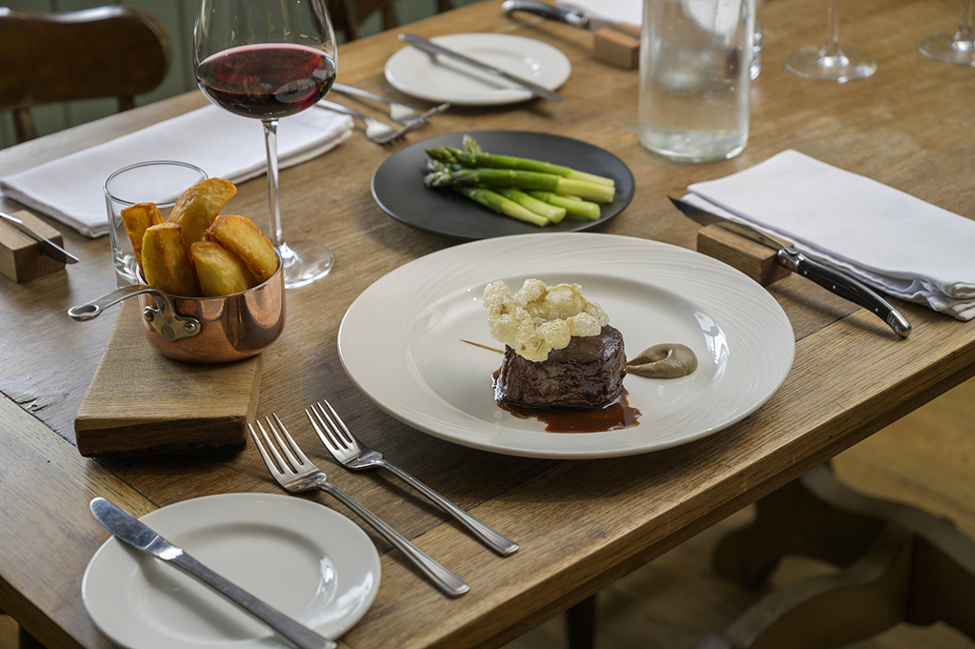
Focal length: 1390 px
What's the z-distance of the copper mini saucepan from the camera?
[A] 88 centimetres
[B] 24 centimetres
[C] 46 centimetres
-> [A]
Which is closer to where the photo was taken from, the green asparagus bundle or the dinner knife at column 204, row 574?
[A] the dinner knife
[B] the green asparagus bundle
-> [A]
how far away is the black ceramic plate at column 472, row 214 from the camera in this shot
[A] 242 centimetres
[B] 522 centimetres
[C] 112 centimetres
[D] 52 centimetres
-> [C]
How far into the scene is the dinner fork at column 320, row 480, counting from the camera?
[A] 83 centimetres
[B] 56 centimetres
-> [A]
